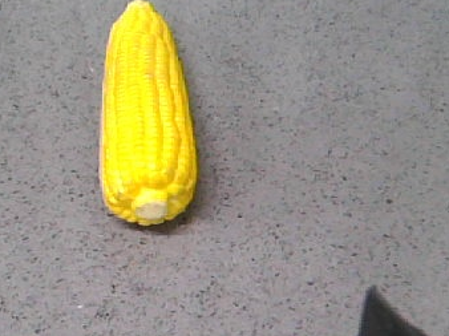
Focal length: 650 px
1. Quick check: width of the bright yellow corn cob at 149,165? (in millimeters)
48
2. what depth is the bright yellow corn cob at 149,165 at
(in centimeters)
32.5
